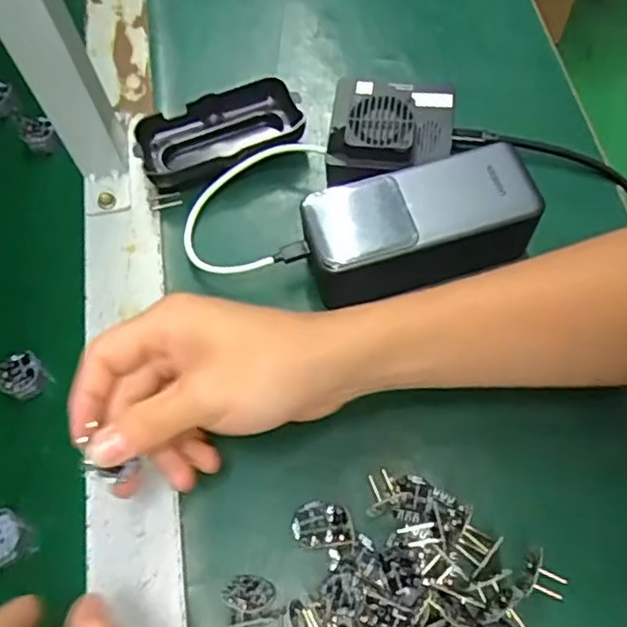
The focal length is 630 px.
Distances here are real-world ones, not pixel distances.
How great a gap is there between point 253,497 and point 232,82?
279 mm

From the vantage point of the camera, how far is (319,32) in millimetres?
465

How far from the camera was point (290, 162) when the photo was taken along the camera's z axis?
1.401 ft

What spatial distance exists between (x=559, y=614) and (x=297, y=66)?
382 millimetres

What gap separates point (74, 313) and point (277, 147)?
169 mm

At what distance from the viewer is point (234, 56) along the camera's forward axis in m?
0.47

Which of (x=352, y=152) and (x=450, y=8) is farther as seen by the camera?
(x=450, y=8)

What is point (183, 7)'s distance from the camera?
491 mm

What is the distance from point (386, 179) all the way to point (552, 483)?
18.8 centimetres

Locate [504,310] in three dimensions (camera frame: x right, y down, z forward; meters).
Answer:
(0.091, -0.001, 0.299)

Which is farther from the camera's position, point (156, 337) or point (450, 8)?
point (450, 8)

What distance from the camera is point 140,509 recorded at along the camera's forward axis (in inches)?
13.25

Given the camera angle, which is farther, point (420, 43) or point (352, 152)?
point (420, 43)

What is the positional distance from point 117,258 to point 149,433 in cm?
15.8

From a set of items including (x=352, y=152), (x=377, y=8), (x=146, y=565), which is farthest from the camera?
(x=377, y=8)

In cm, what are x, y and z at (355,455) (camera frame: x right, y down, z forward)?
(2.3, 7.8, 34.8)

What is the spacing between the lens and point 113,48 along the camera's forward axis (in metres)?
0.48

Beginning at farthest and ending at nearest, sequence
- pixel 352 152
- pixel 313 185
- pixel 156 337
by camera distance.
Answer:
1. pixel 313 185
2. pixel 352 152
3. pixel 156 337

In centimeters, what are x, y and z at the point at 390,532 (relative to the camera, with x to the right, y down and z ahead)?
(4.0, 11.3, 32.6)

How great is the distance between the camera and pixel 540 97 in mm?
479

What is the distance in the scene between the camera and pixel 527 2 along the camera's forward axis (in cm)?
45.3

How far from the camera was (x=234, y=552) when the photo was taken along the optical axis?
1.078 ft

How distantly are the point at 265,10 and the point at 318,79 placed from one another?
9.4 centimetres
